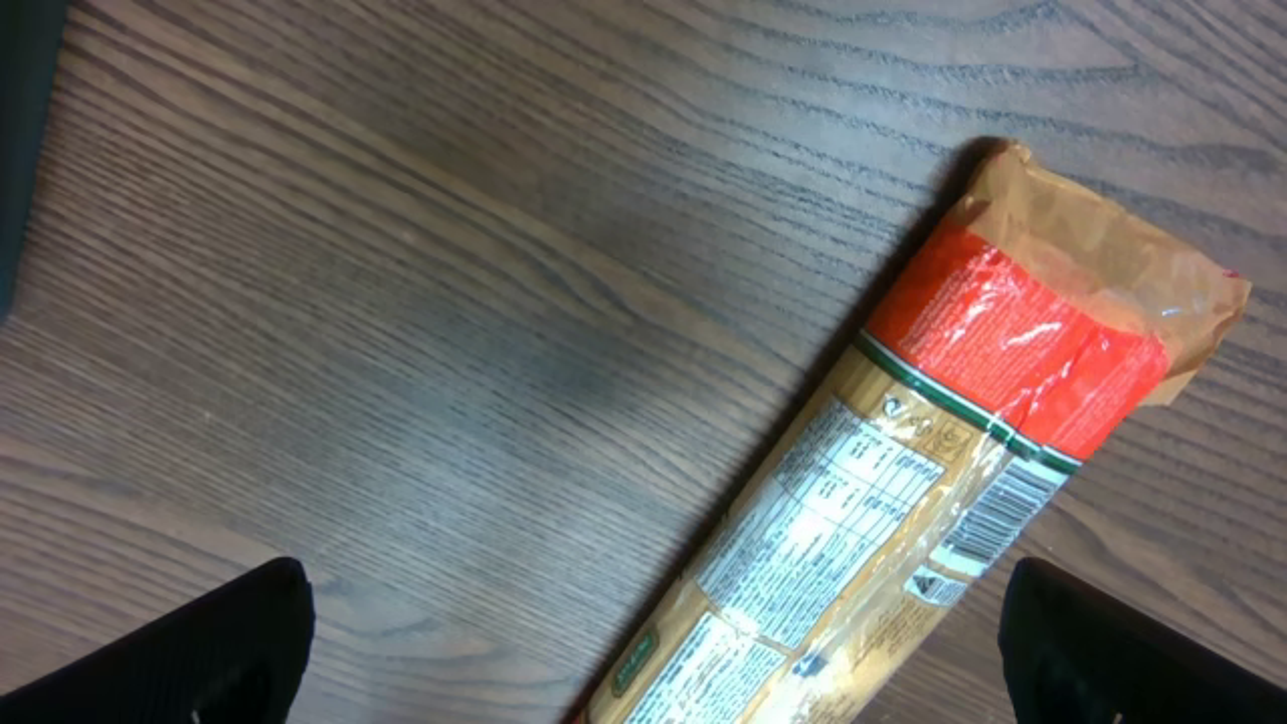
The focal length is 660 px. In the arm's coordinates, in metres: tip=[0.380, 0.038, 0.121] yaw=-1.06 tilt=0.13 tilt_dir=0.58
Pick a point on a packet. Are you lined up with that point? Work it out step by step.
Packet: pixel (1056, 312)
Going straight down, the gripper lands at: (645, 338)
Error right in the image ~ 0.114 m
Error up in the image ~ 0.019 m
Image right, in the arm's axes = (cos(yaw), sin(yaw)) = (cos(-1.06), sin(-1.06)) = (0.489, -0.872)
Image up, in the arm's axes = (-sin(yaw), cos(yaw)) = (0.872, 0.489)
Move = error right * image right + error up * image up = 0.114 * (0.489, -0.872) + 0.019 * (0.872, 0.489) = (0.072, -0.090) m
Goal = tip + move = (0.380, 0.038) + (0.072, -0.090) = (0.452, -0.052) m
Distance to move = sqrt(0.072**2 + (-0.090)**2) = 0.115 m
Lined up (within 0.02 m)? 0.115 >= 0.02, so no
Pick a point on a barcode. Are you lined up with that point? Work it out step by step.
Barcode: pixel (1020, 491)
Going straight down, the gripper lands at: (645, 338)
Error right in the image ~ 0.117 m
Error up in the image ~ -0.038 m
Image right, in the arm's axes = (cos(yaw), sin(yaw)) = (cos(-1.06), sin(-1.06)) = (0.489, -0.872)
Image up, in the arm's axes = (-sin(yaw), cos(yaw)) = (0.872, 0.489)
Move = error right * image right + error up * image up = 0.117 * (0.489, -0.872) + (-0.038) * (0.872, 0.489) = (0.024, -0.121) m
Goal = tip + move = (0.380, 0.038) + (0.024, -0.121) = (0.404, -0.083) m
Distance to move = sqrt(0.024**2 + (-0.121)**2) = 0.123 m
Lined up (within 0.02 m)? 0.123 >= 0.02, so no
